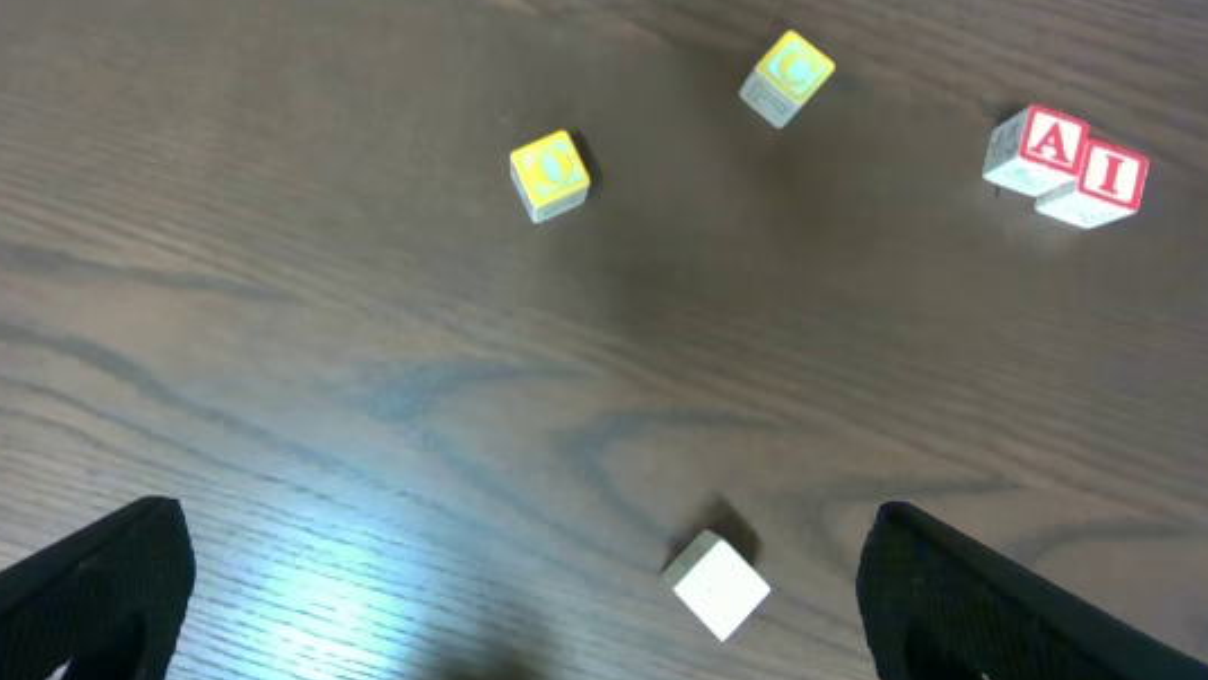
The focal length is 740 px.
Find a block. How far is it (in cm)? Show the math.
Location: (716, 581)
Endpoints: (692, 608), (742, 558)
Apparent span = √((742 − 692)² + (608 − 558)²) = 71 px
Real span ≈ 3.0 cm
Depth = focal length × real span / apparent span = 740 × 3.0 / 71 = 31.3 cm
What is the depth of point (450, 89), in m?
0.386
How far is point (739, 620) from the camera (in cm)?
30.8
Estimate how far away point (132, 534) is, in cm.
8.3
